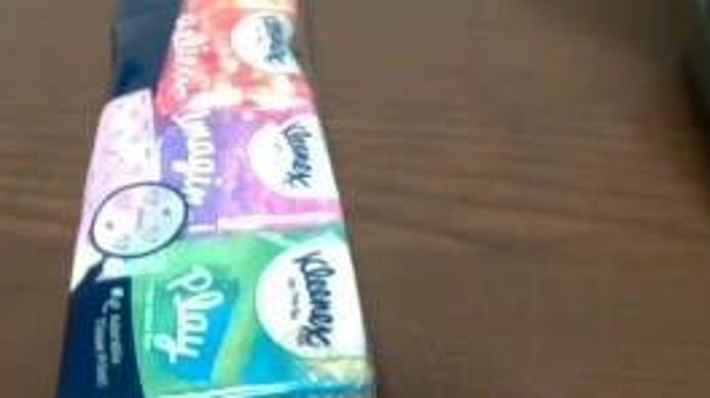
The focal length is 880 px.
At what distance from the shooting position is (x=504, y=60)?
39.4 centimetres

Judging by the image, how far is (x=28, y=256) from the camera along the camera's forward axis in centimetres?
30.5

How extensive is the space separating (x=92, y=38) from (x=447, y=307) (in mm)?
223

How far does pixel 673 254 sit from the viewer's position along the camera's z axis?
305mm

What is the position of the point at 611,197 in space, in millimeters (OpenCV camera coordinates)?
(96, -1, 327)

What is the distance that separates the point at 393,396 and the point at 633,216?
11.8 centimetres

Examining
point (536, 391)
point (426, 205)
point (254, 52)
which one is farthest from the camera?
point (426, 205)

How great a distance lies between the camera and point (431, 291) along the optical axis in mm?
293

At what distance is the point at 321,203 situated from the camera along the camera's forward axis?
0.798ft

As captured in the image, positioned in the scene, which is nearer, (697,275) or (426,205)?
(697,275)

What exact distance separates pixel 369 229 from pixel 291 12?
3.27 inches

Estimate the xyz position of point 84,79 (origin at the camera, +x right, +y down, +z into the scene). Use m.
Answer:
(-0.119, -0.053, 0.383)

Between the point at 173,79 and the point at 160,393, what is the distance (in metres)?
0.115

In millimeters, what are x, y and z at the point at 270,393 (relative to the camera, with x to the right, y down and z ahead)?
(-19, 44, 204)

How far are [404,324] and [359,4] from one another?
0.661 ft

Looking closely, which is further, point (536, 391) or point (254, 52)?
point (254, 52)

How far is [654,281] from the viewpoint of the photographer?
0.972 ft

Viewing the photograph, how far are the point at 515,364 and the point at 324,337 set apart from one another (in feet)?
0.275

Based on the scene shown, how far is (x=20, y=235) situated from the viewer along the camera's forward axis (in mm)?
311

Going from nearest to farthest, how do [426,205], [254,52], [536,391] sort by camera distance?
[536,391]
[254,52]
[426,205]

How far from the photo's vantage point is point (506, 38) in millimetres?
405

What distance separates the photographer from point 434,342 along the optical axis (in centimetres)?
27.7

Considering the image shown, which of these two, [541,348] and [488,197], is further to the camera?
[488,197]
